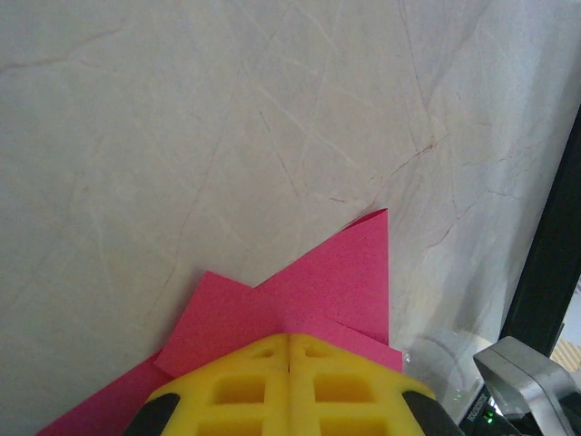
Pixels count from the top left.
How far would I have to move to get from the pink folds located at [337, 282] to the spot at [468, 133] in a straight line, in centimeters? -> 9.4 cm
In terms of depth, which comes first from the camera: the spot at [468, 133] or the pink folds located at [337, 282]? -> the pink folds located at [337, 282]
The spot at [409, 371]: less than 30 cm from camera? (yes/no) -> yes
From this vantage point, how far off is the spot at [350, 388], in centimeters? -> 7.2 cm
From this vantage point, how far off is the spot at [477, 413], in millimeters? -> 377 mm
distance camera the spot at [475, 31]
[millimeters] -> 124 mm
